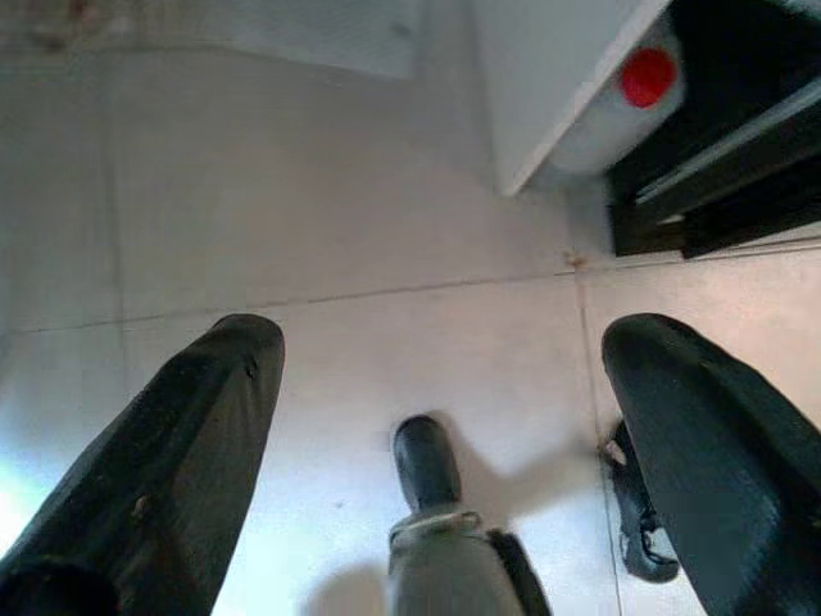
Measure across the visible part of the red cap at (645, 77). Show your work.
True size ≈ 4.9 cm
Opposite edges: (626, 98), (668, 55)
Size in pixels = sqrt((668 - 626)^2 + (98 - 55)^2) = 60 px
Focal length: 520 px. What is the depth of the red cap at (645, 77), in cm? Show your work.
Distance = focal length * true size / size in pixels = 520 * 4.9 / 60 = 42.5 cm
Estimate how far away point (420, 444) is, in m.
0.600
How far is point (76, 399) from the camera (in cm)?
60.1
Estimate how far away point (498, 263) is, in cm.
64.3
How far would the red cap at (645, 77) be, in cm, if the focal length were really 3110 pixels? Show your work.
Distance = focal length * true size / size in pixels = 3110 * 4.9 / 60 = 254.0 cm
